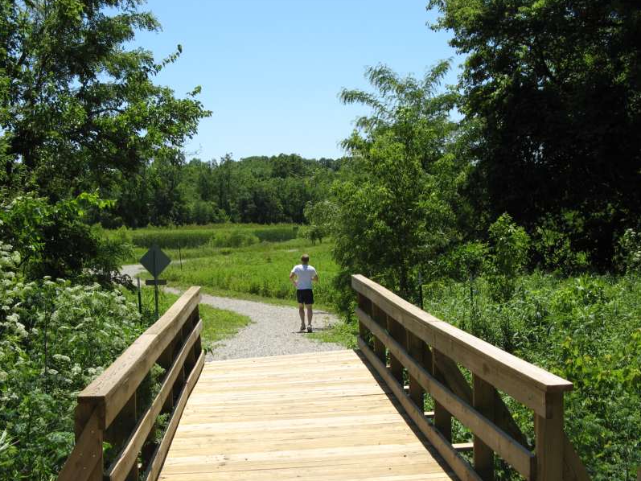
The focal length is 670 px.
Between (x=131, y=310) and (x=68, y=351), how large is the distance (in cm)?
145

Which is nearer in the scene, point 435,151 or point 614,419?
point 614,419

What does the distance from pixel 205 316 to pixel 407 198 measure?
10.6 meters

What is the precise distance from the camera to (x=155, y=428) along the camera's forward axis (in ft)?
16.4

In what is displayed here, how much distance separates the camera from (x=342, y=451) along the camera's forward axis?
479cm

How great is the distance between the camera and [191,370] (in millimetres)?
7151

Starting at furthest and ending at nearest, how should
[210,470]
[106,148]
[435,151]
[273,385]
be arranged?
1. [435,151]
2. [106,148]
3. [273,385]
4. [210,470]

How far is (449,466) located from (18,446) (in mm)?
2831

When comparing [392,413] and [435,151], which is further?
[435,151]

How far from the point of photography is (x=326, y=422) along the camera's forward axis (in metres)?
5.51

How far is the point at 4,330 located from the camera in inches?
264

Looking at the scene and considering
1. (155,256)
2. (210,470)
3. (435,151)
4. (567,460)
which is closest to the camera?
(567,460)

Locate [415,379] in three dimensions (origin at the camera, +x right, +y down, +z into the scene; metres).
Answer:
(0.76, 1.11, 5.30)

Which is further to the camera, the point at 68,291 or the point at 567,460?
the point at 68,291

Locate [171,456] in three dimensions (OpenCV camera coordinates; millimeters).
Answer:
(-1081, 1569, 4805)

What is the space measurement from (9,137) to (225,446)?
356 inches

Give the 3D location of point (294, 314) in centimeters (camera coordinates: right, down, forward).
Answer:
(-90, 260, 2319)

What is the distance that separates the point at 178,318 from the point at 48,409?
2.07 m

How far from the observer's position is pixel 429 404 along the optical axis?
7.17 metres

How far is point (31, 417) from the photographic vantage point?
398 cm

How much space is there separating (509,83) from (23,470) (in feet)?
71.2

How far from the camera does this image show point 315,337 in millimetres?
15990

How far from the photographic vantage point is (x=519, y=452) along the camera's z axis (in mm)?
3166
